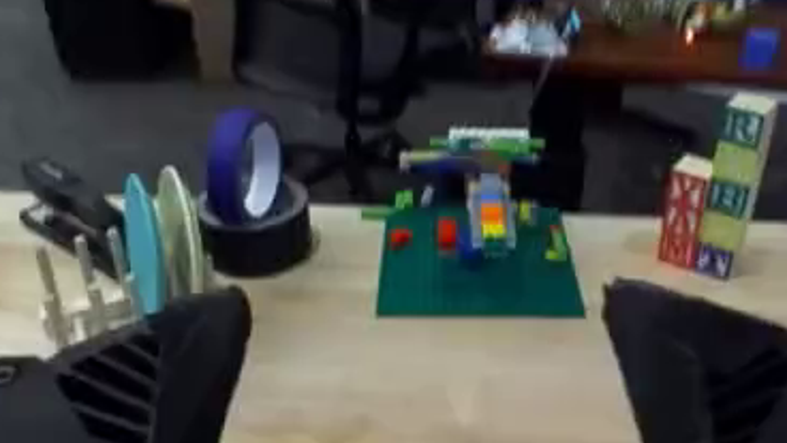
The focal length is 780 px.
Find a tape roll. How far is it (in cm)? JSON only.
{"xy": [244, 142], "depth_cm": 59.5}
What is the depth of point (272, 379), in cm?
53.7
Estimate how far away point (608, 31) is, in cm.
149.8
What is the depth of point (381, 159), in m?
2.447
